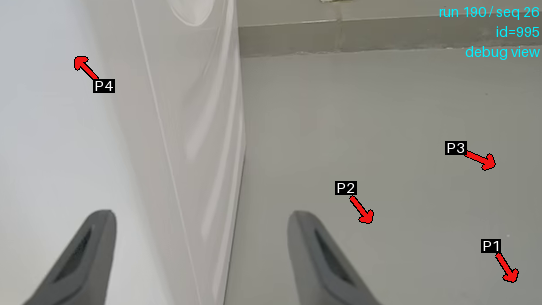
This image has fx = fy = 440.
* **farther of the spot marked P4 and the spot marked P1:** The spot marked P1.
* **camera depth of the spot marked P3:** 67.4 cm.
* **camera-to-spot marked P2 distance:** 60.1 cm.
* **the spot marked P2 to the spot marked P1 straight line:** 16.4 cm.
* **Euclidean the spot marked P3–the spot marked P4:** 64.3 cm.
